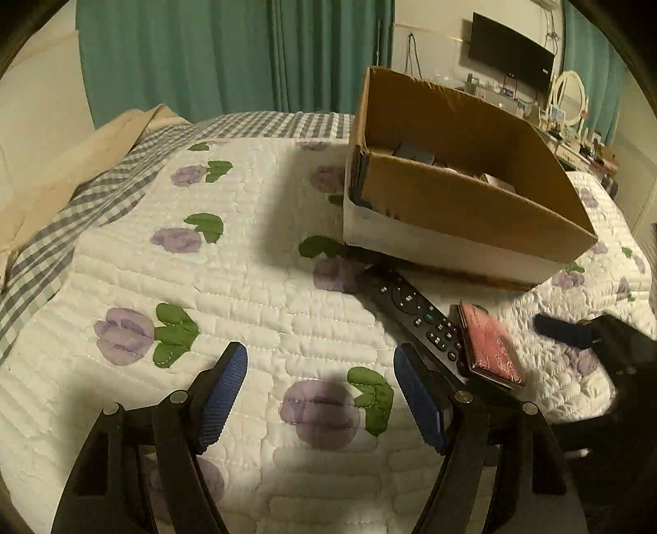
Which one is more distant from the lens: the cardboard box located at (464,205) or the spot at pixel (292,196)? The spot at pixel (292,196) is further.
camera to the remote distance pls I'd say 16.7 centimetres.
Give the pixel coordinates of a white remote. No white remote in view, so I can't say.
